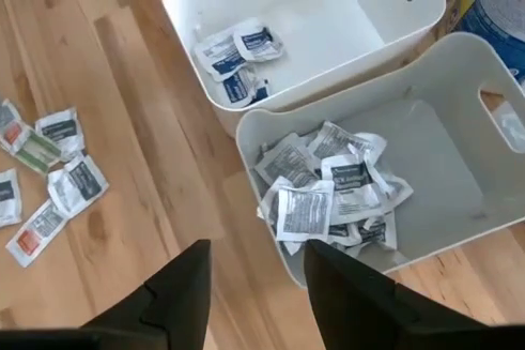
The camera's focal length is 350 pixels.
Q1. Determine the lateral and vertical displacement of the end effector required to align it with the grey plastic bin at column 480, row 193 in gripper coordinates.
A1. right by 0.202 meters, down by 0.047 meters

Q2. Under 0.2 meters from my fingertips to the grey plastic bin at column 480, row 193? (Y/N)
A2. N

